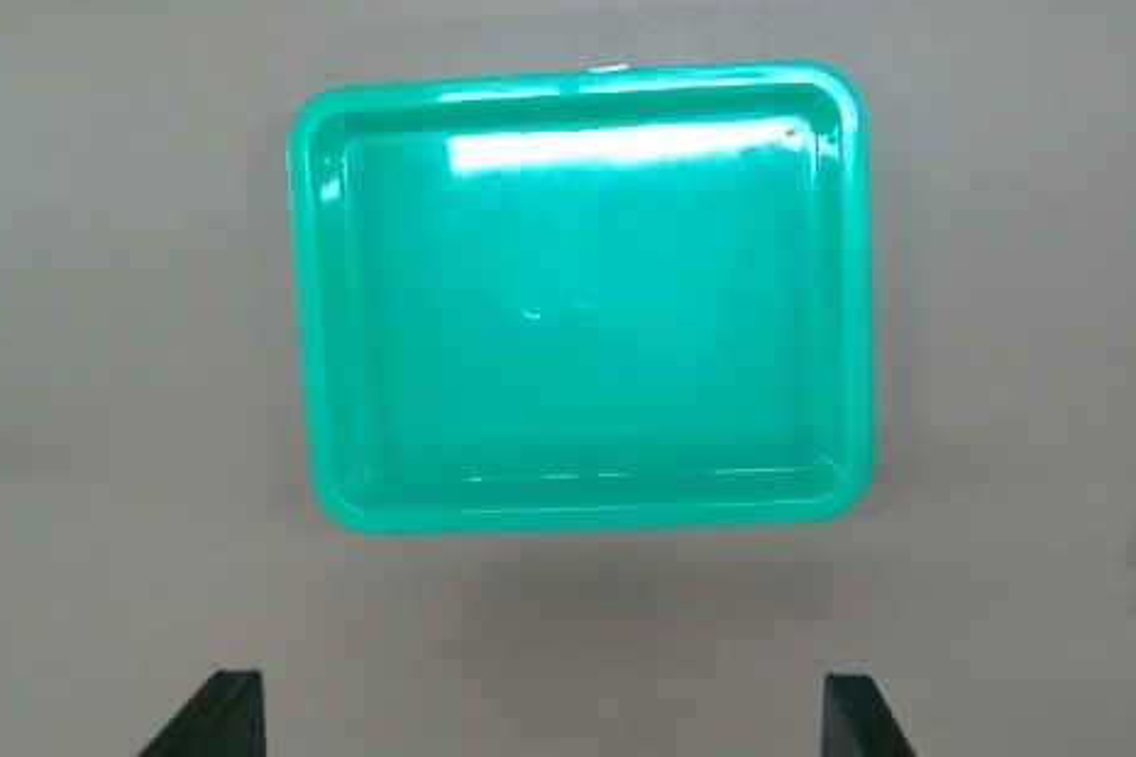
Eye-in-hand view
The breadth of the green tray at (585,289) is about 13.0in.
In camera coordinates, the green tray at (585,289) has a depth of 22.7in.
